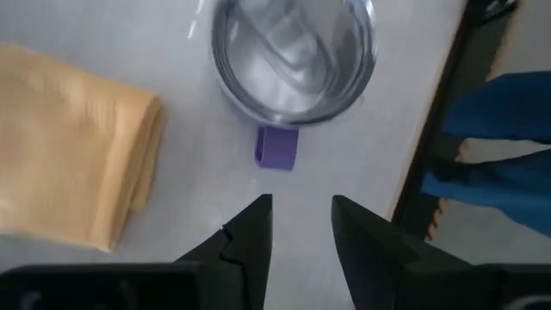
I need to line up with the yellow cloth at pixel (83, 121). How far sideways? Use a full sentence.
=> The lateral move that lines the hand up with the yellow cloth at pixel (83, 121) is 0.165 meters to the left.
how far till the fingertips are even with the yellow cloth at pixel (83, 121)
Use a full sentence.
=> The approach depth from the fingertips to the yellow cloth at pixel (83, 121) is about 0.119 meters.
